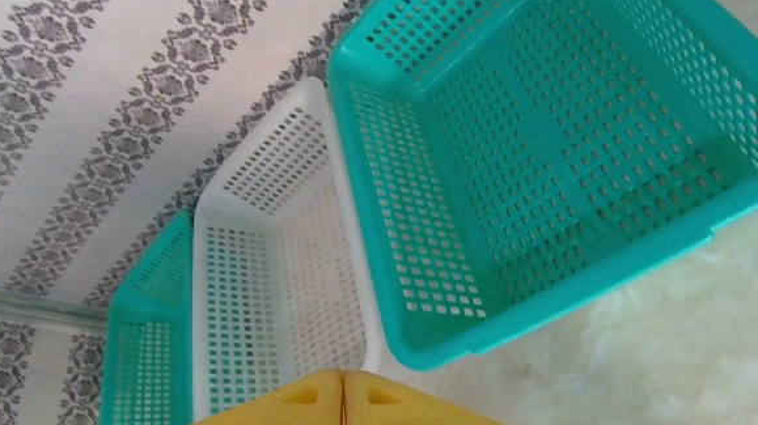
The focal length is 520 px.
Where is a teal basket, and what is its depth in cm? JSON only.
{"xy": [543, 92], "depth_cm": 44.2}
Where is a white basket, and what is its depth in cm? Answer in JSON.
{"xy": [284, 310], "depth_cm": 62.2}
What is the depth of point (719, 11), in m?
0.258
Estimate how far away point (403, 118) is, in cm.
52.8
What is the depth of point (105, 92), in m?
0.604
